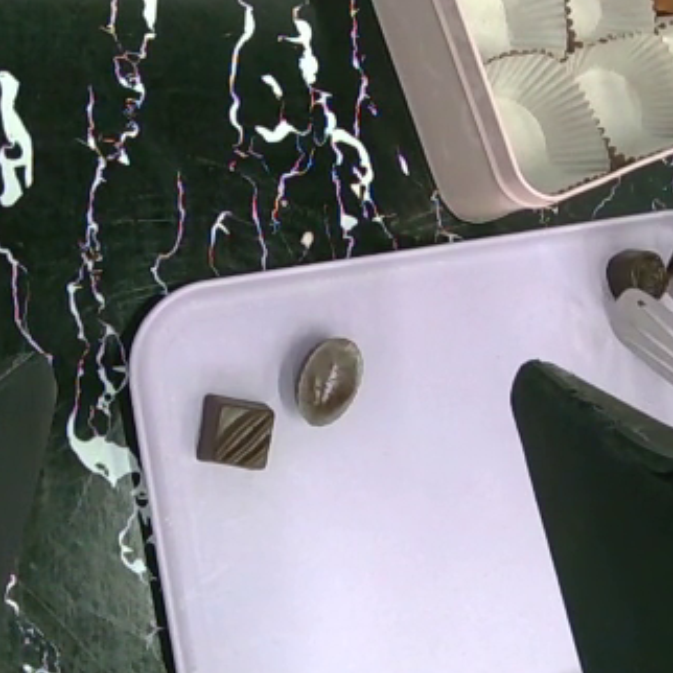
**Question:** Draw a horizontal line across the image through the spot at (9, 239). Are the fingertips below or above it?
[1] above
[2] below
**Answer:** [2] below

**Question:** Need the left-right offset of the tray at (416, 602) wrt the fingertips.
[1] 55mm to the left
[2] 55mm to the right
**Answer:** [2] 55mm to the right

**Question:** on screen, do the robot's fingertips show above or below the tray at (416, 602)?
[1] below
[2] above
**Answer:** [2] above

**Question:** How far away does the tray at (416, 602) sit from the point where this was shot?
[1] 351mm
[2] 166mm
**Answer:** [1] 351mm

